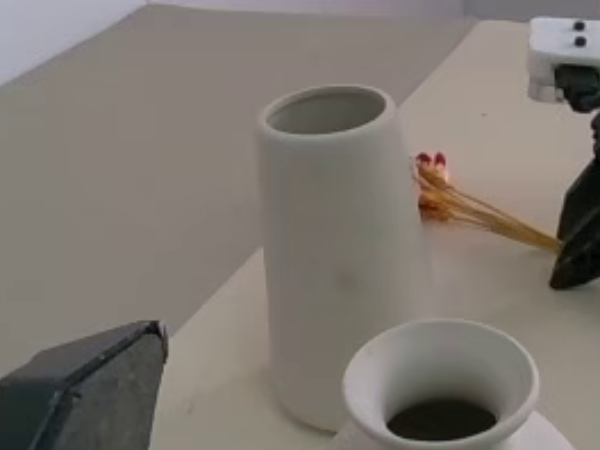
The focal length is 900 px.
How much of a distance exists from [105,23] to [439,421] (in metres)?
0.80

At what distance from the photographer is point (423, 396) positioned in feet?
0.77

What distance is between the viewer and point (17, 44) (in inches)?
33.82

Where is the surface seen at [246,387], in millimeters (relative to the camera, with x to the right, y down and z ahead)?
(-25, 78, 428)

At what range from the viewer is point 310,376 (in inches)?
14.82

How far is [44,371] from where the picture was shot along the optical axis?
0.08m

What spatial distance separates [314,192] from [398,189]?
1.40 inches

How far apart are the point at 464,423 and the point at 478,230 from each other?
11.42 inches

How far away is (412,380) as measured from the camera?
0.23 metres

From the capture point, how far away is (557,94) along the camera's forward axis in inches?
17.04

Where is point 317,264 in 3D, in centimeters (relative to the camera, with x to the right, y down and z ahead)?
(0.7, 1.6, 35.2)

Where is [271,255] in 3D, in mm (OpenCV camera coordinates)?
(-11, 13, 364)

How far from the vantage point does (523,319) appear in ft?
1.43

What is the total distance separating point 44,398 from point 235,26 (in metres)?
0.86

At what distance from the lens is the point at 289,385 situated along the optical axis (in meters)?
0.39

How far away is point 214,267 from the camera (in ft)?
1.71

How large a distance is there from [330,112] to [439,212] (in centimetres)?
17.6
